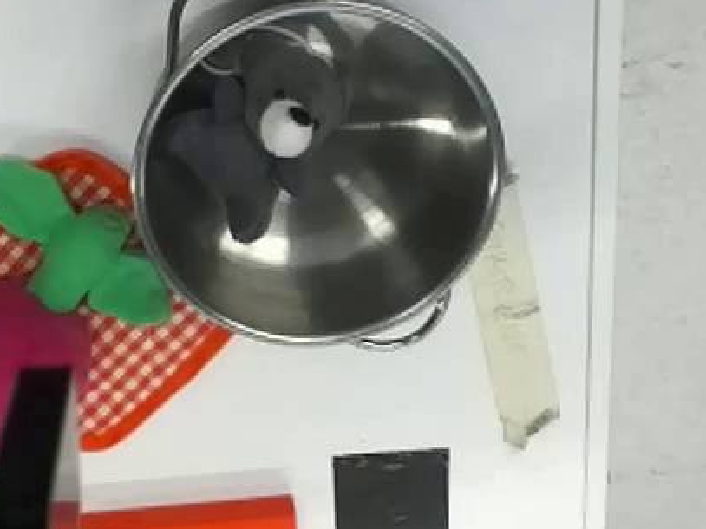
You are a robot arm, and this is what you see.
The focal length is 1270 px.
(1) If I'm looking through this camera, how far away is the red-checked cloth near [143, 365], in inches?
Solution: 19.3 in.
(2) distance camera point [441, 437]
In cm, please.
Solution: 52.6 cm.
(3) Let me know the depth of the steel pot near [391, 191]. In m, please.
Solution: 0.451 m.
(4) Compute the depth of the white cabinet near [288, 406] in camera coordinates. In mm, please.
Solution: 515 mm.
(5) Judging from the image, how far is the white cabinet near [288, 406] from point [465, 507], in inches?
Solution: 3.5 in.
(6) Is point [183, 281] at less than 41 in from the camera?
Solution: Yes.
